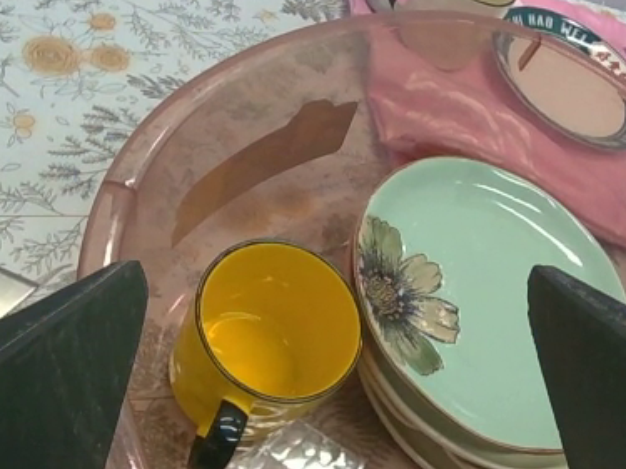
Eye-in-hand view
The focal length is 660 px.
With columns numbered from the right edge, is the column shift that would bring the large mint-green plate near (456, 229) to the centre negative or positive? -> Positive
Of right or left, which half of the picture lacks the large mint-green plate near (456, 229)? -> Left
